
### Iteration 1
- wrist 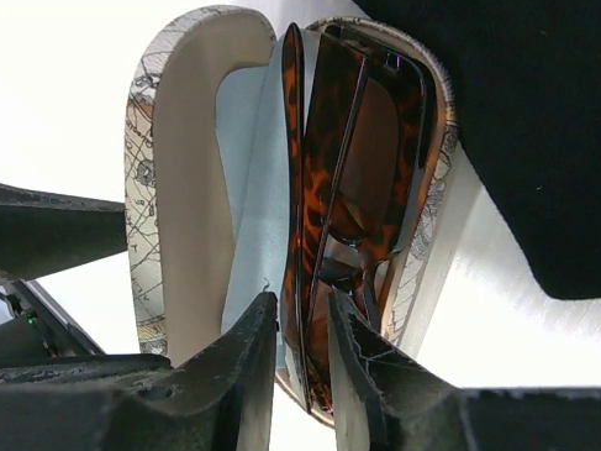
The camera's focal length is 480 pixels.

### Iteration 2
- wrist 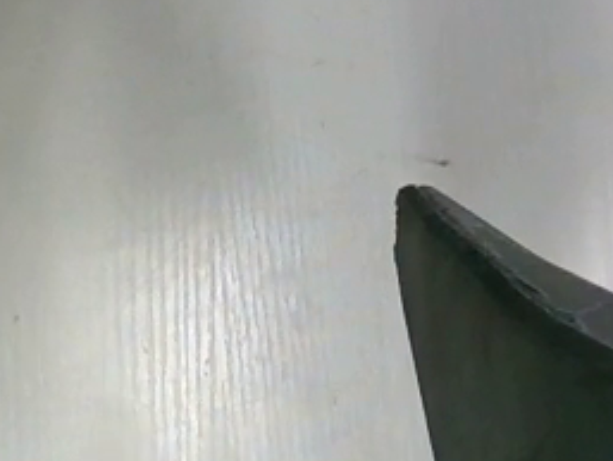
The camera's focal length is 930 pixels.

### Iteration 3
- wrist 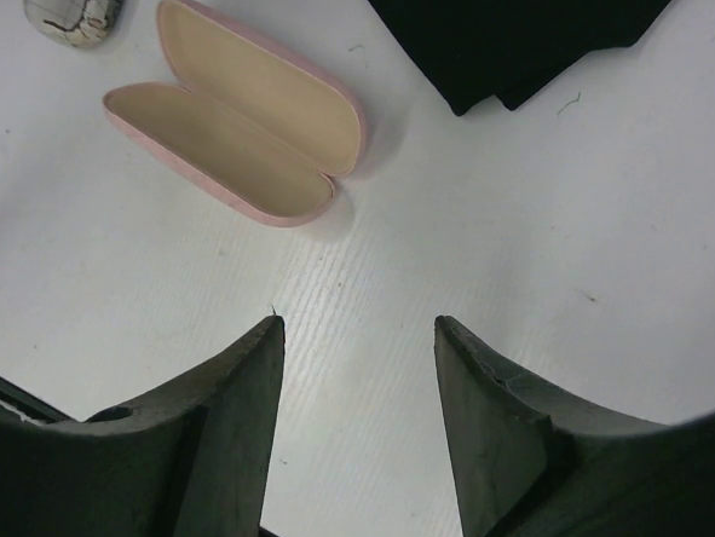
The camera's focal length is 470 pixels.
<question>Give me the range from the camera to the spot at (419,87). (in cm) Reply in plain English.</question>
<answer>About 28.8 cm from the camera.</answer>
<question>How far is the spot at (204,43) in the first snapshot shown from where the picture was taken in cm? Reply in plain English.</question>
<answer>Around 12.1 cm.</answer>
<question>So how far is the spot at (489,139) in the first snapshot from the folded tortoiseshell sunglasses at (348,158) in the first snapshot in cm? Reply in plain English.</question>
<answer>3.6 cm or so.</answer>
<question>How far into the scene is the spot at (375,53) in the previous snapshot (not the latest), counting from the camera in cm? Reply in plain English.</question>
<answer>Around 26.3 cm.</answer>
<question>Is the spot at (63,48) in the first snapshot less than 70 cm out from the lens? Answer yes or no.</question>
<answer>yes</answer>
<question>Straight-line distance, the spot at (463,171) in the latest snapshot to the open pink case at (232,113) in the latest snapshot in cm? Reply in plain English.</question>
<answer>15.9 cm or so.</answer>
